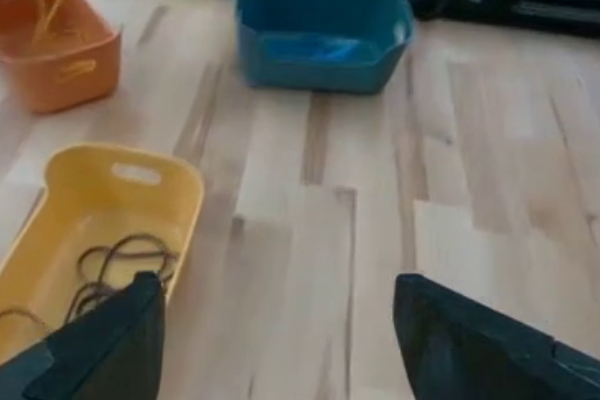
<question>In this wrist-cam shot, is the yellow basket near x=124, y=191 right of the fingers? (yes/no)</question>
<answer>No.</answer>
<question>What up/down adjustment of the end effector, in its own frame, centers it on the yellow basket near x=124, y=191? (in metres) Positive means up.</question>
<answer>-0.062</answer>
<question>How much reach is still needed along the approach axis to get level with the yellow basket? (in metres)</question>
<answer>0.247</answer>
